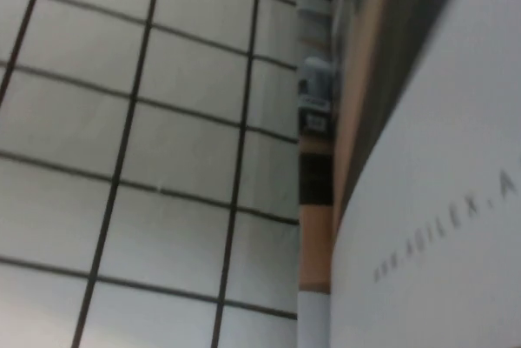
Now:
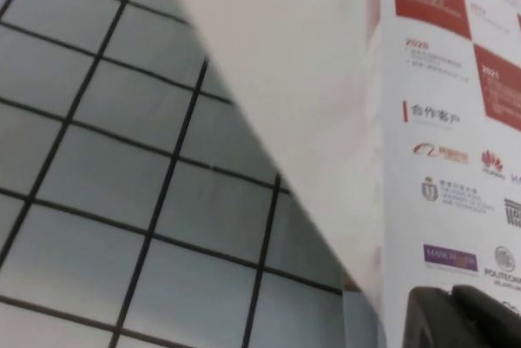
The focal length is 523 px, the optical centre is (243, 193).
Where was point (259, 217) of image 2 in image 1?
[216, 240]
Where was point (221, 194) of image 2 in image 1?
[172, 219]
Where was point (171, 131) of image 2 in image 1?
[108, 150]
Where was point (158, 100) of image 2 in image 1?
[90, 114]
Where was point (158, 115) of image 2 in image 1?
[91, 132]
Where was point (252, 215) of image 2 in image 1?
[208, 240]
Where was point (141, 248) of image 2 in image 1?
[84, 294]
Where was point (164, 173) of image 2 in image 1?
[104, 201]
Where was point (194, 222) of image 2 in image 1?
[144, 256]
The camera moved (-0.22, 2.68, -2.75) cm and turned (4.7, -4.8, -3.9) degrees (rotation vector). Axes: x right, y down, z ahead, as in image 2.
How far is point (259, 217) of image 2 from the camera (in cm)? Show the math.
In image 1: (216, 240)
Lens distortion: small
With the camera's turn undone = (216, 240) rotated by (-4.7, 4.8, 3.9) degrees = (255, 283)
Shift in y = 283 − 217 = 66 px
Pixels from centre = 283 − 193 = 90 px
Depth = (focal length × move down − pixels from centre × move ahead) ÷ shift = (523 × 2.68 − 90 × (-2.75)) ÷ 66 = (1401.64 − (-247.5)) ÷ 66 = 1649.14 ÷ 66 = 25.0 cm
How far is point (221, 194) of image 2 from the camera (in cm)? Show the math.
In image 1: (172, 219)
Lens distortion: small
With the camera's turn undone = (172, 219) rotated by (-4.7, 4.8, 3.9) degrees = (213, 258)
Shift in y = 258 − 194 = 64 px
Pixels from centre = 258 − 193 = 65 px
Depth = (focal length × move down − pixels from centre × move ahead) ÷ shift = (523 × 2.68 − 65 × (-2.75)) ÷ 64 = (1401.64 − (-178.75)) ÷ 64 = 1580.39 ÷ 64 = 24.7 cm
